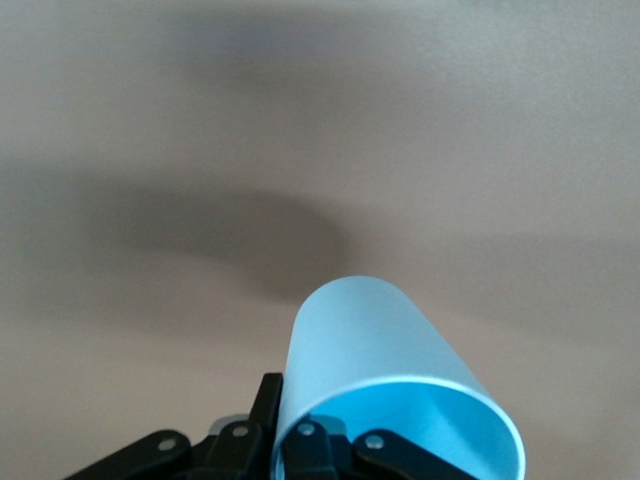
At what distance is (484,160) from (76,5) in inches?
9.22

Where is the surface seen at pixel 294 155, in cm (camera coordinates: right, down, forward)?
(-1.5, -4.9, 24.1)

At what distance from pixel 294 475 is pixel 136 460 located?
4.2 cm

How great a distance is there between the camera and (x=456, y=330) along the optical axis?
11.25 inches

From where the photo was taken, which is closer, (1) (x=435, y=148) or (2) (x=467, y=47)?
(2) (x=467, y=47)

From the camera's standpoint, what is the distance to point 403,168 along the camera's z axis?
9.40 inches

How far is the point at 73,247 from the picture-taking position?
0.933ft

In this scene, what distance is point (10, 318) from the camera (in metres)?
0.320

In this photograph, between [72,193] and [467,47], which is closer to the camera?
[467,47]

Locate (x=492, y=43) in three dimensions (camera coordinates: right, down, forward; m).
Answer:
(0.085, -0.097, 0.206)

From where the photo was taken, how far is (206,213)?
0.263m

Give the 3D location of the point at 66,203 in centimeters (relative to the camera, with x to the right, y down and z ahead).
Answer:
(-16.7, -2.4, 26.9)

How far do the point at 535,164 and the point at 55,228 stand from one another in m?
0.305

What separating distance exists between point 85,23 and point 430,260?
0.781 ft

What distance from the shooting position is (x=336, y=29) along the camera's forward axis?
0.688 ft

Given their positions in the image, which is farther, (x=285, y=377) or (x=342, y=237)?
(x=342, y=237)

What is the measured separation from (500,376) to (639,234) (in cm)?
13.0

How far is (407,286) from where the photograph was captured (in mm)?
274

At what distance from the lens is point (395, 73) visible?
0.711ft

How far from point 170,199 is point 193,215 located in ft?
0.058

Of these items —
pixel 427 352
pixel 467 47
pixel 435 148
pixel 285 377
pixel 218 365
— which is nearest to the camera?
pixel 427 352

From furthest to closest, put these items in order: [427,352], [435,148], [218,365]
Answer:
[218,365], [435,148], [427,352]

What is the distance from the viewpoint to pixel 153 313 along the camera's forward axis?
304mm
